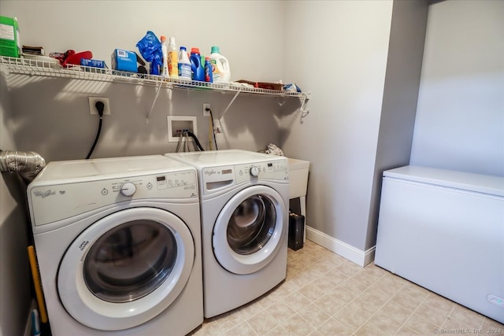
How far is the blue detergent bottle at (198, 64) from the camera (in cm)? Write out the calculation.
Endpoints: (195, 47), (199, 81)
True size ≈ 21.8 cm
Apparent size = √((199 - 195)² + (81 - 47)²) = 34 px
Focal length ≈ 230 px
Distance from the camera = focal length × true size / apparent size = 230 × 21.8 / 34 = 147.5 cm
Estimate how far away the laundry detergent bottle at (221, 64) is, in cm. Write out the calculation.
Endpoints: (217, 46), (221, 83)
True size ≈ 25.0 cm
Apparent size = √((221 - 217)² + (83 - 46)²) = 37 px
Distance from the camera = focal length × true size / apparent size = 230 × 25.0 / 37 = 155.4 cm
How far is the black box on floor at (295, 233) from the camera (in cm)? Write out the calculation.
Endpoints: (296, 214), (295, 250)
True size ≈ 31.9 cm
Apparent size = √((296 - 295)² + (250 - 214)²) = 36 px
Distance from the camera = focal length × true size / apparent size = 230 × 31.9 / 36 = 203.8 cm
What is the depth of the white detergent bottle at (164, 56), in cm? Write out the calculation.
Endpoints: (163, 35), (165, 77)
True size ≈ 23.8 cm
Apparent size = √((165 - 163)² + (77 - 35)²) = 42 px
Distance from the camera = focal length × true size / apparent size = 230 × 23.8 / 42 = 130.3 cm
